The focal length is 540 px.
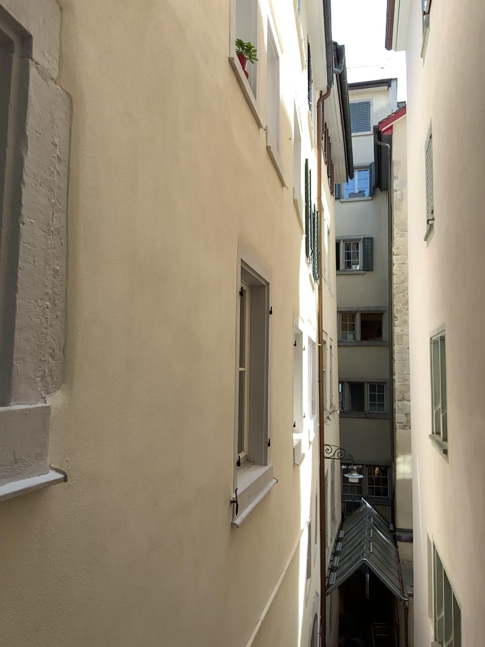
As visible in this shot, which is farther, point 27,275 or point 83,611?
point 83,611

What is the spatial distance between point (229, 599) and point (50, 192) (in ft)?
9.20

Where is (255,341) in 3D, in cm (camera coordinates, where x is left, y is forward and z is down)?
(-10, 469, 17)

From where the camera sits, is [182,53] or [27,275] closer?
[27,275]

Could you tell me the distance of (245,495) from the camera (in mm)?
3777

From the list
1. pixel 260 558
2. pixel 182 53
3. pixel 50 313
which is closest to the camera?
pixel 50 313

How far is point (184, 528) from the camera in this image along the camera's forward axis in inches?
98.3

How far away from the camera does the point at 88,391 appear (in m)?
1.63

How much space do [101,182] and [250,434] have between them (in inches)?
127

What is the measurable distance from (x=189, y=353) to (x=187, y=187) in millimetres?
795

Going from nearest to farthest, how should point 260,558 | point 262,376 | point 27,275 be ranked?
point 27,275
point 260,558
point 262,376

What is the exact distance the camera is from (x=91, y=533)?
5.38 feet

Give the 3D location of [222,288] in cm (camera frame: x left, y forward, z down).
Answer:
(12, 315, -20)

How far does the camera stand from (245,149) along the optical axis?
145 inches

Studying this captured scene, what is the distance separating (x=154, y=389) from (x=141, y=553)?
61cm

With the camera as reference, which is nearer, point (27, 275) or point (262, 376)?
point (27, 275)

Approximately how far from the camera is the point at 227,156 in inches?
127

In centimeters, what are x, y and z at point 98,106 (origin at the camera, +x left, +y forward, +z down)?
(46, 170, -68)

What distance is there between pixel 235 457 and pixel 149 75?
266 cm

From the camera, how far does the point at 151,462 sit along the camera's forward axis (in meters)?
2.12

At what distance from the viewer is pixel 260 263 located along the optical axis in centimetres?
437

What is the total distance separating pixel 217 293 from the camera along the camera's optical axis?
3064 mm

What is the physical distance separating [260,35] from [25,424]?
13.0 ft
